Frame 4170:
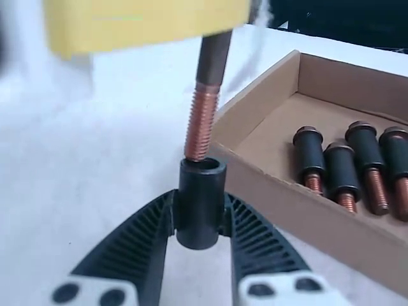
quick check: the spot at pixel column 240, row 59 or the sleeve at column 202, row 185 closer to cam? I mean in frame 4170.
sleeve at column 202, row 185
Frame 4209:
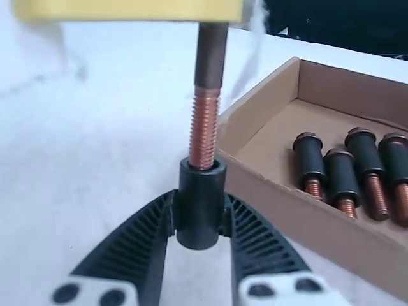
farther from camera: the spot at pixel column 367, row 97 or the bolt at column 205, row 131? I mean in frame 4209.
spot at pixel column 367, row 97
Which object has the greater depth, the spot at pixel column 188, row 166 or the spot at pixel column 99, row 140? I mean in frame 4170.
spot at pixel column 99, row 140
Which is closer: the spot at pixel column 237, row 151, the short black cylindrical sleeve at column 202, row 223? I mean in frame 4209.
short black cylindrical sleeve at column 202, row 223
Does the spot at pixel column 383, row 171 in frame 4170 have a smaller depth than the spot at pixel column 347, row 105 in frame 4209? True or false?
True
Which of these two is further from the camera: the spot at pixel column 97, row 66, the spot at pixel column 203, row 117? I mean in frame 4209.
spot at pixel column 97, row 66
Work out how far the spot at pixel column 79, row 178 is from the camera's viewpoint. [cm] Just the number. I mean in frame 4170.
22.0
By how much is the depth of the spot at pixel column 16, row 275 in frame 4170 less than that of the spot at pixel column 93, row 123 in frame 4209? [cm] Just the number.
11.2
